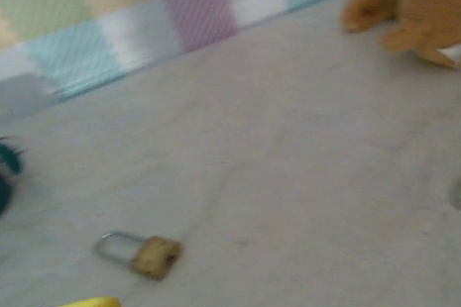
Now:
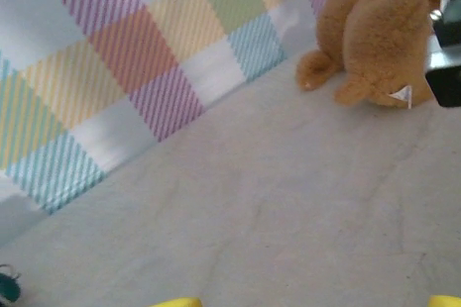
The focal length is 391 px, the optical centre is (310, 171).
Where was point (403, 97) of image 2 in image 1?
[452, 56]
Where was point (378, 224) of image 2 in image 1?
[401, 176]
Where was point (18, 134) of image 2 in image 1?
[43, 8]
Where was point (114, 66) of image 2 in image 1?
out of view
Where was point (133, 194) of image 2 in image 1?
[150, 98]
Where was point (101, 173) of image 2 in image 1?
[124, 71]
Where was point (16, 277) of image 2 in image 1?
[18, 153]
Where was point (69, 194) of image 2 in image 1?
[85, 86]
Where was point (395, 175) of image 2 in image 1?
[428, 132]
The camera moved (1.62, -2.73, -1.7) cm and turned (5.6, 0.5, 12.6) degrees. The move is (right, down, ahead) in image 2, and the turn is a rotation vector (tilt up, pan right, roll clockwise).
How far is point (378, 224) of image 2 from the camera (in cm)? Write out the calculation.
Match in image 1: (401, 176)
Lens distortion: small
Corrected for the turn = (401, 176) rotated by (-5.6, -0.5, -12.6) degrees = (401, 194)
Parallax in y = 194 - 224 = -30 px
Pixels from centre = 194 - 171 = 23 px
Depth = (focal length × move down - pixels from centre × move ahead) / parallax = (391 × (-2.73) - 23 × (-1.7)) / (-30) = (-1067.43 - (-39.1)) / (-30) = -1028.33 / (-30) = 34.3 cm
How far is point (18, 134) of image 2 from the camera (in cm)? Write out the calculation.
Match in image 1: (43, 8)
Lens distortion: too large to triangulate
Depth by eye ≈ 47.5 cm
